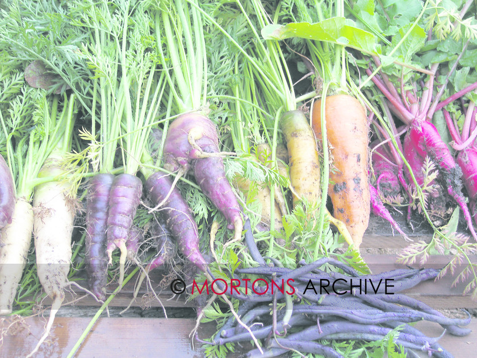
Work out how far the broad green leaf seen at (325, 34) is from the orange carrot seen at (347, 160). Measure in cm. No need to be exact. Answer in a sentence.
In the real scene, the broad green leaf seen at (325, 34) and the orange carrot seen at (347, 160) are separated by 12 centimetres, point to point.
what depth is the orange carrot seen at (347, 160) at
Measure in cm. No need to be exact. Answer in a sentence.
From the viewpoint of this photo, the orange carrot seen at (347, 160) is 35 centimetres away.
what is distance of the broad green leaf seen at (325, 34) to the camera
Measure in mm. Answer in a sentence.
The camera is separated from the broad green leaf seen at (325, 34) by 345 millimetres.
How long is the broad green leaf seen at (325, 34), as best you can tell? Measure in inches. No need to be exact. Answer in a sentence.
A ruler laid along the broad green leaf seen at (325, 34) would read about 4 inches.
